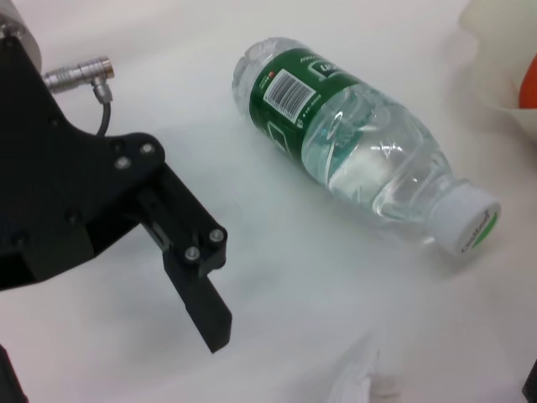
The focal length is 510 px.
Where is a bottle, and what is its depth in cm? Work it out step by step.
Position in the image: (361, 156)
Edges: (329, 190), (398, 103)
Size in pixels = √((398 − 329)² + (190 − 103)²) = 111 px
Real size ≈ 5.8 cm
Distance from the camera = focal length × real size ÷ size in pixels = 510 × 5.8 ÷ 111 = 26.6 cm
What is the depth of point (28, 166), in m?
0.147
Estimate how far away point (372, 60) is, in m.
0.375
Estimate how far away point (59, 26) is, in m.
0.502
